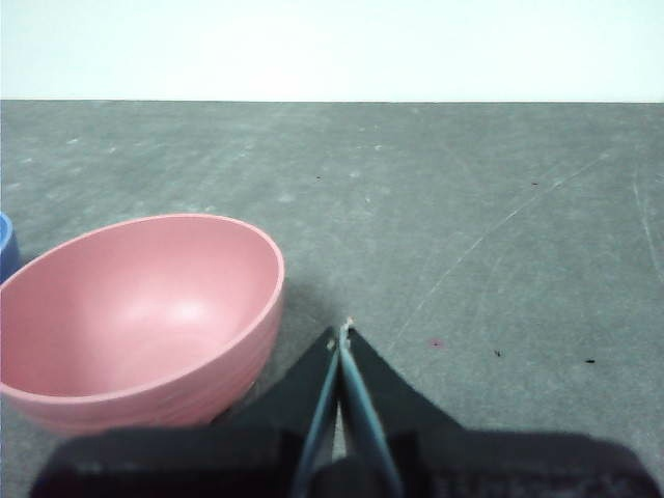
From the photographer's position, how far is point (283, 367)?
289mm

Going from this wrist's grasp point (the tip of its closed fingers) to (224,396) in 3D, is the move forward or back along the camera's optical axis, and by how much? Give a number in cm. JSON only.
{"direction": "forward", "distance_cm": 8.2}

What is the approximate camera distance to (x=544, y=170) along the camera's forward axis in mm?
503

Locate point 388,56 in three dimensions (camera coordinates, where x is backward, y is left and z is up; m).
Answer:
(-0.713, -0.073, 0.291)

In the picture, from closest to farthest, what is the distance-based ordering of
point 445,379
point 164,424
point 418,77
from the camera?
point 164,424, point 445,379, point 418,77

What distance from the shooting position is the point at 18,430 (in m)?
0.26

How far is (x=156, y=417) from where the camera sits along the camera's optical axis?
0.19 m

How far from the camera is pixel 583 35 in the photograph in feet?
2.15

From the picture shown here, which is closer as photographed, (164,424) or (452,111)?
(164,424)

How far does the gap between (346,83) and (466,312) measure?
0.53 metres

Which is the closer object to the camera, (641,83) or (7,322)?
(7,322)

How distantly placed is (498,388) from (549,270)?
12.9 centimetres

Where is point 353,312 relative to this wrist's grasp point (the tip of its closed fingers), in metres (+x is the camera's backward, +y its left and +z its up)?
(-0.192, -0.009, -0.020)

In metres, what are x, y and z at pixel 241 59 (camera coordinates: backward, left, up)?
(-0.752, 0.159, 0.301)

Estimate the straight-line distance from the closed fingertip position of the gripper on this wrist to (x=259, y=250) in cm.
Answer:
15.7

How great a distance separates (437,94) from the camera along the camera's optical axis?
733 mm

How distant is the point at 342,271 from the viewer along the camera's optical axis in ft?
1.21

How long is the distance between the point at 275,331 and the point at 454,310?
136mm

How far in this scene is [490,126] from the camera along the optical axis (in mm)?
628

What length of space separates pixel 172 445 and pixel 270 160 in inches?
20.82

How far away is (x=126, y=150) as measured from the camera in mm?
606

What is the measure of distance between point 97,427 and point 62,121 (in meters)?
0.68

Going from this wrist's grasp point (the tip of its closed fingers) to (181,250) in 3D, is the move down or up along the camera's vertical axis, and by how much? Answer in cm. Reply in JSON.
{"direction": "up", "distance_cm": 2.4}

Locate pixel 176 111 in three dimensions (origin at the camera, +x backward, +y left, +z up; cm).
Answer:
(-74.7, 26.0, 21.7)

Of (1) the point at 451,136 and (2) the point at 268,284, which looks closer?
(2) the point at 268,284

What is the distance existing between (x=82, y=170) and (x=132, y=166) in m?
0.06

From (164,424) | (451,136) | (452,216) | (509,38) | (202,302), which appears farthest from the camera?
(509,38)
